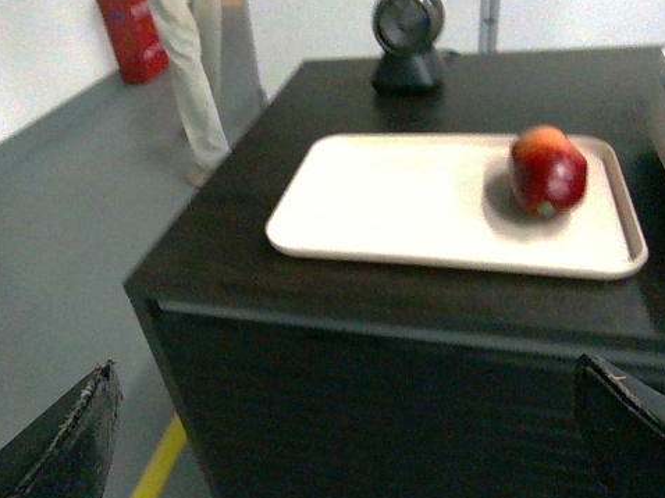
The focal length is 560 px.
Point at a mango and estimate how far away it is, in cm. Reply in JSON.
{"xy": [546, 167], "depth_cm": 44.8}
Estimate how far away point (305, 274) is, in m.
0.47
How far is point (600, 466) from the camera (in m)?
0.09
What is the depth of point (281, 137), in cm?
69.3
